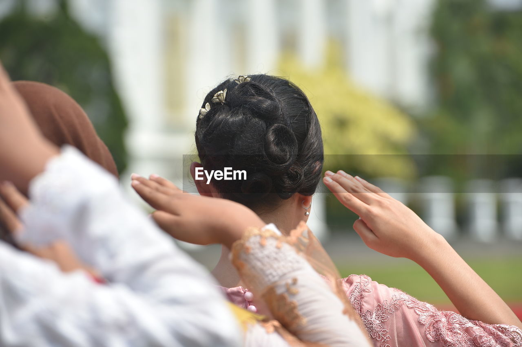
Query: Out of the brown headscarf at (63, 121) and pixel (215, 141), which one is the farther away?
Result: Pixel (215, 141) is farther.
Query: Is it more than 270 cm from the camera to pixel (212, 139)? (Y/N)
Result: N.
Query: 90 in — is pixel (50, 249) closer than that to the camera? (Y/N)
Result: Y.
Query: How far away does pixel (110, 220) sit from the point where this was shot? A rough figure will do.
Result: Approximately 101 cm.
